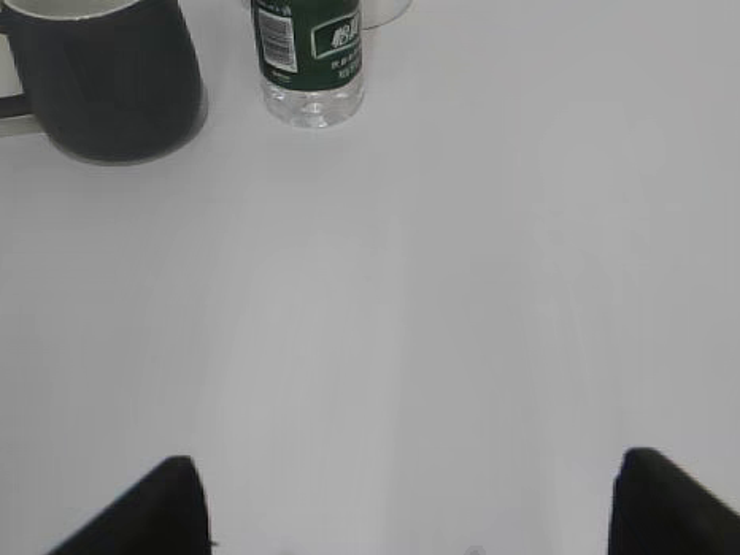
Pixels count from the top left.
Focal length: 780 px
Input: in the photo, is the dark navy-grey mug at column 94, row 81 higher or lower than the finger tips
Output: In the photo, the dark navy-grey mug at column 94, row 81 appears higher than the finger tips.
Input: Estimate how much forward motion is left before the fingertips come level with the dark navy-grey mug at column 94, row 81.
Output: Estimated 284 mm.
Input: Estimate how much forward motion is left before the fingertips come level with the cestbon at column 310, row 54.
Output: Estimated 321 mm.
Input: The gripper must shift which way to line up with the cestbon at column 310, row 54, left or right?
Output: The answer is left.
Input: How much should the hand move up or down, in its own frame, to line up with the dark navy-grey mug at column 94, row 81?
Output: It's 37 mm up.
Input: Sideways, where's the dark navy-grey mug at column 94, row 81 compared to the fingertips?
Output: Estimate: 142 mm left.
